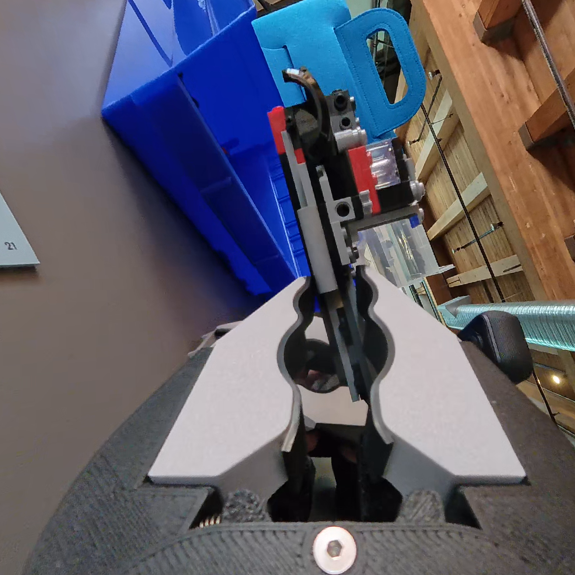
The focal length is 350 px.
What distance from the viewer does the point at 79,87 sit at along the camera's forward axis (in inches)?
8.42

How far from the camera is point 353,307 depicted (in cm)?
13.8

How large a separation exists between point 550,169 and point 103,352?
4.50 metres

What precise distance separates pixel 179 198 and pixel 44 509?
0.20 meters

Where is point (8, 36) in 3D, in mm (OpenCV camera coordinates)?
(-114, -103, 174)

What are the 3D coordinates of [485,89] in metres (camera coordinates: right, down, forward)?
(2.105, -2.047, 3.614)

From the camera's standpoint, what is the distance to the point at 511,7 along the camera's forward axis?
3307 mm

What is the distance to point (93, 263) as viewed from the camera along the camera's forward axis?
15.8 cm

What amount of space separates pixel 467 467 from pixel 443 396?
1.7cm

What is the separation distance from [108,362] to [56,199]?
0.223ft

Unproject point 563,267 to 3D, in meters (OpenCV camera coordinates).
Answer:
(2.898, -0.186, 3.331)

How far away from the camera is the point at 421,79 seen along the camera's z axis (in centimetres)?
53.7

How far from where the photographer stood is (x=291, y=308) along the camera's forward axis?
109 millimetres

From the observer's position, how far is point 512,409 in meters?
0.07

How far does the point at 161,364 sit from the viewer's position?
0.17 meters

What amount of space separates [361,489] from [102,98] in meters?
0.29

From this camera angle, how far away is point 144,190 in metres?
0.23
